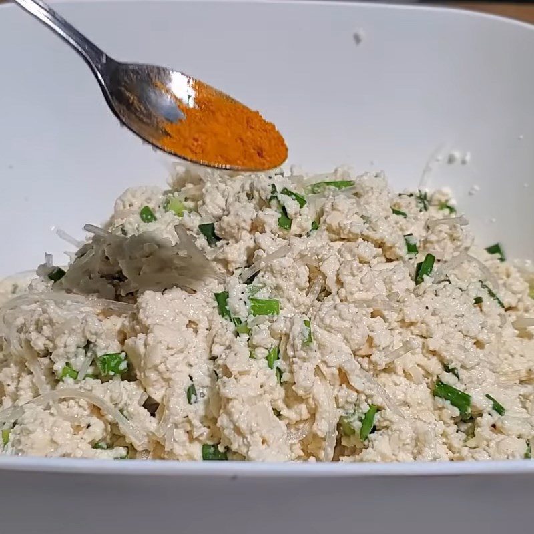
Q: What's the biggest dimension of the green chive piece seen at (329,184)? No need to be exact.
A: 14mm
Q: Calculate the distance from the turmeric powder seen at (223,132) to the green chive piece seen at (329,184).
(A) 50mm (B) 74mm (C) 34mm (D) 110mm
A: (A)
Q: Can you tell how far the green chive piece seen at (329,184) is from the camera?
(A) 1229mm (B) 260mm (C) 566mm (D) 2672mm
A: (B)
